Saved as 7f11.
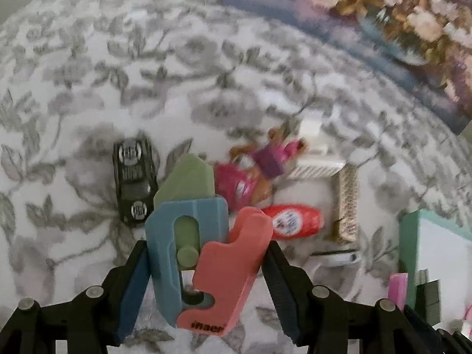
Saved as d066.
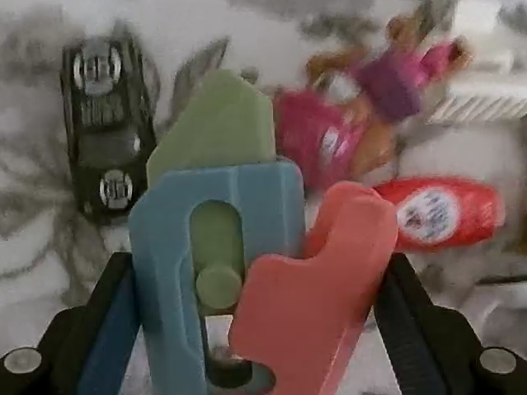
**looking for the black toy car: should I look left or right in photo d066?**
left

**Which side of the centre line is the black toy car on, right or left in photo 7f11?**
left

